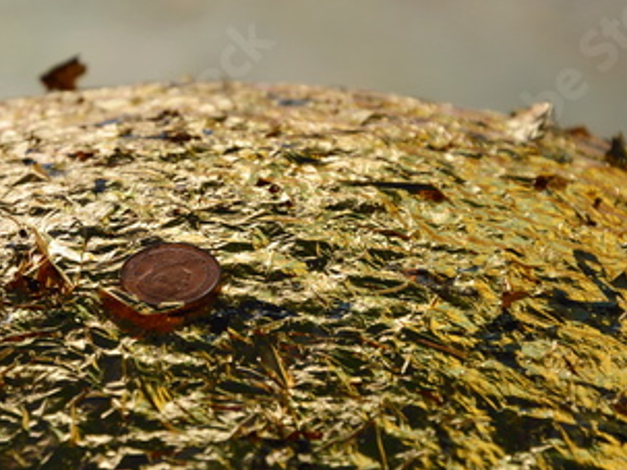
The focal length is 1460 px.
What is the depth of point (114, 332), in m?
0.251
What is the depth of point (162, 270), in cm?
26.2
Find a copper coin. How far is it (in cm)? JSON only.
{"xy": [170, 274], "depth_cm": 26.1}
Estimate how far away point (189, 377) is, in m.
0.244
